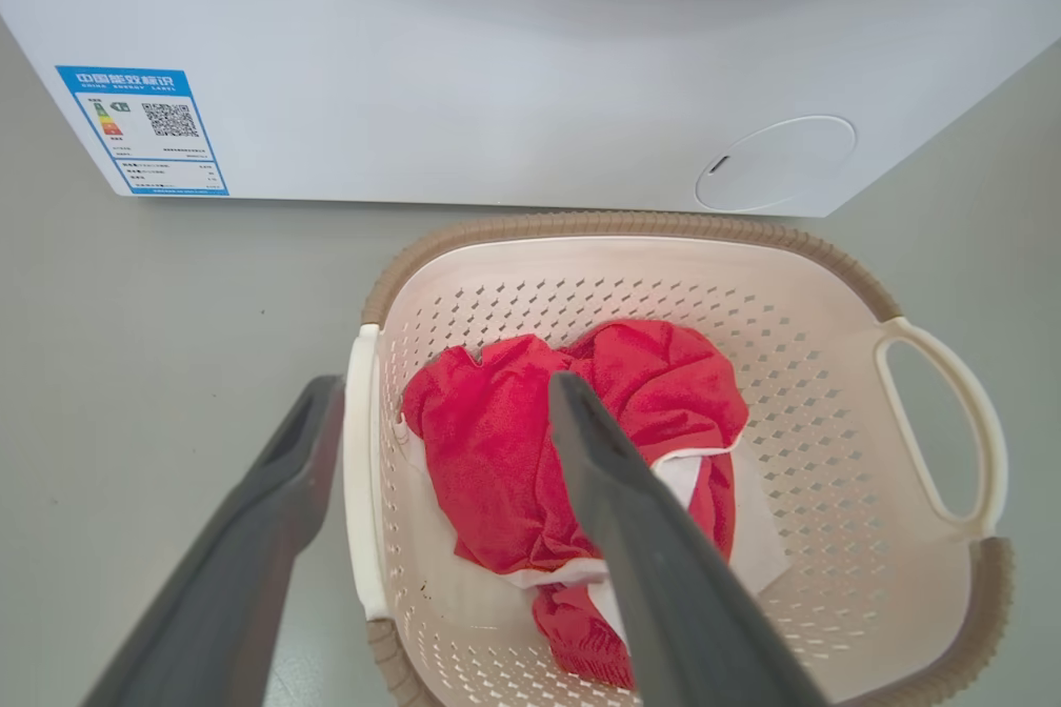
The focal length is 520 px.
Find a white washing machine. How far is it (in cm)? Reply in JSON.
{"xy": [459, 86], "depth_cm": 29.7}
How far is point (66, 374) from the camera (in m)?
0.346
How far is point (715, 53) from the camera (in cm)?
27.7
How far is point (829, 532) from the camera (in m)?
0.301
